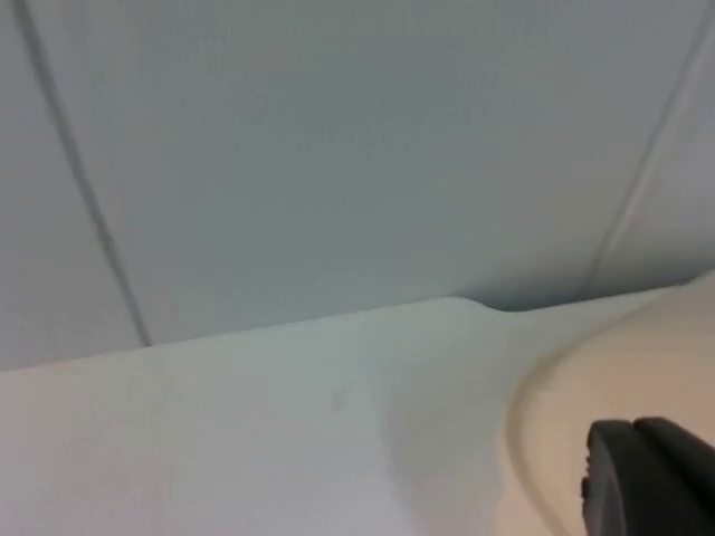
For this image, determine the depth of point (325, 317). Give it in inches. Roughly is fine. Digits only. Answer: 24
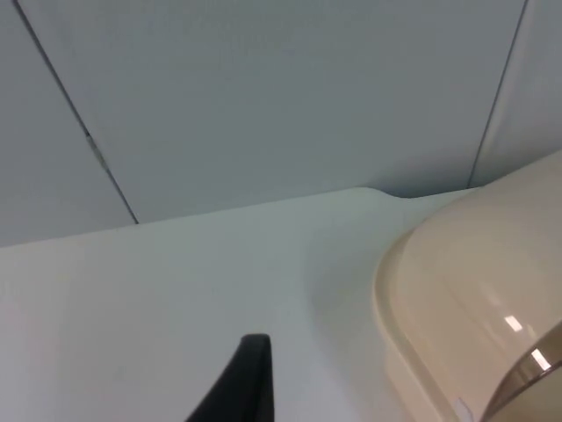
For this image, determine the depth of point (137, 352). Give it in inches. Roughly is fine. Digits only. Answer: 21
